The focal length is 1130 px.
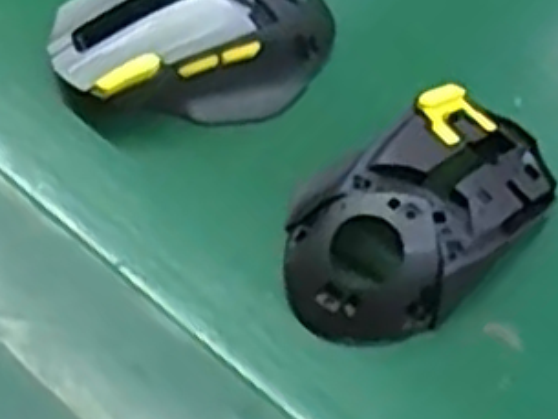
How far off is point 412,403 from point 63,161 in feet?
0.549

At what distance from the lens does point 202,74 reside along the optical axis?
0.458 meters

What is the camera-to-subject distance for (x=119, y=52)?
447 millimetres

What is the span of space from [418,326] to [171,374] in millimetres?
93

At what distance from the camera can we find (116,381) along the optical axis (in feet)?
1.265

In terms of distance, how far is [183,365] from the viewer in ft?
1.278

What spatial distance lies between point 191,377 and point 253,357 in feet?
0.100

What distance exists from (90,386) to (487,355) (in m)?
0.144

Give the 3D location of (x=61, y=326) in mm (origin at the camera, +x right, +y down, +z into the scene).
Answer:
(-78, 42, 397)

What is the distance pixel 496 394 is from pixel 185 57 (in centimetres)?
17.3

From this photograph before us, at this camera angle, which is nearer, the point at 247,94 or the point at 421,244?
the point at 421,244

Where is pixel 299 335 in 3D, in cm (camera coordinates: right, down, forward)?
(0.7, 4.7, 41.9)

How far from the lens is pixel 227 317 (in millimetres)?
421

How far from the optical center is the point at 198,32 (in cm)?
44.7

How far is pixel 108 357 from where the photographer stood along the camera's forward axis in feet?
1.275

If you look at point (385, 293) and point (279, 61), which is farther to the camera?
point (279, 61)

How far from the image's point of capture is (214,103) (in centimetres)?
46.8

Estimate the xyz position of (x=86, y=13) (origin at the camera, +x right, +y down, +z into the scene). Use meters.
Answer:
(-0.079, -0.081, 0.464)

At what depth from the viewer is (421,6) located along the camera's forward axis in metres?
1.453

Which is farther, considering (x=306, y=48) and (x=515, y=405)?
(x=306, y=48)

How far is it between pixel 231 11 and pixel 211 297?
116 mm
